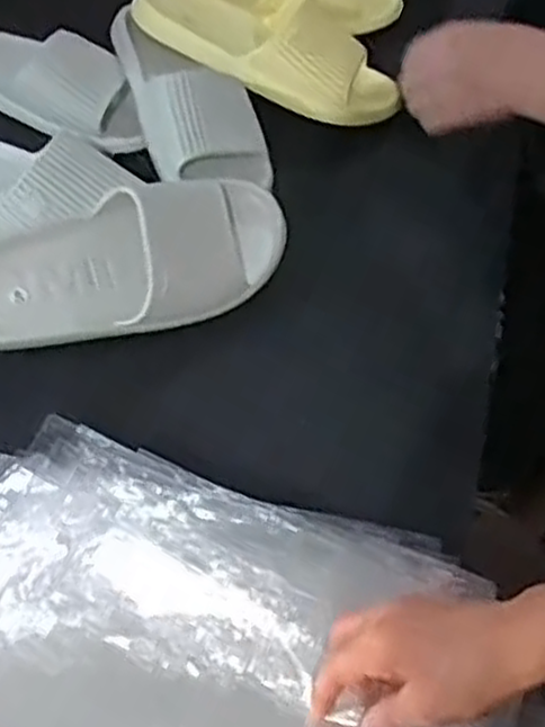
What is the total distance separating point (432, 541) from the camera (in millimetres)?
596

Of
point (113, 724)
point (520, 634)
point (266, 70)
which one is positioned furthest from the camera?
point (266, 70)

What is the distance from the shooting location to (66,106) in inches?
30.10

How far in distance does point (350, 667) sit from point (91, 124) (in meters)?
0.528

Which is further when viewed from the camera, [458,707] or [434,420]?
[434,420]

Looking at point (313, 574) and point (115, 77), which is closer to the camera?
point (313, 574)

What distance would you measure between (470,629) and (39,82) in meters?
0.599

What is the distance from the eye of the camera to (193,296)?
0.653 metres

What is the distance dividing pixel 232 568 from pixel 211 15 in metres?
0.546

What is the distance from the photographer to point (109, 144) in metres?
0.772

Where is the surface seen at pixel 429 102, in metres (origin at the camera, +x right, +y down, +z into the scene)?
(0.126, -0.210, 0.683)

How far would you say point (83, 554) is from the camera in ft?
1.670

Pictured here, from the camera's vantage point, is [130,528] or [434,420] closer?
[130,528]

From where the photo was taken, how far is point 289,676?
50.5cm

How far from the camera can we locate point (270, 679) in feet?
1.650

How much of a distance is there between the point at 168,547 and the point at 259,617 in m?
0.068

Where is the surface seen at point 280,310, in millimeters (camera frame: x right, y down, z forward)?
(7, -44, 698)

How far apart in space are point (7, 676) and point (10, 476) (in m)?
0.110

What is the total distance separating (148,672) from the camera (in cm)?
49.6

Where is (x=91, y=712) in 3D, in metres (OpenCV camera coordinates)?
(-0.100, 0.192, 0.484)

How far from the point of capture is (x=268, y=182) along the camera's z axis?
0.749 meters

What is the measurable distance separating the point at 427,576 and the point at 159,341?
0.262m

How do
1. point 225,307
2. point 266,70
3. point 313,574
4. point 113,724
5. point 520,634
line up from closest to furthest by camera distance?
1. point 520,634
2. point 113,724
3. point 313,574
4. point 225,307
5. point 266,70
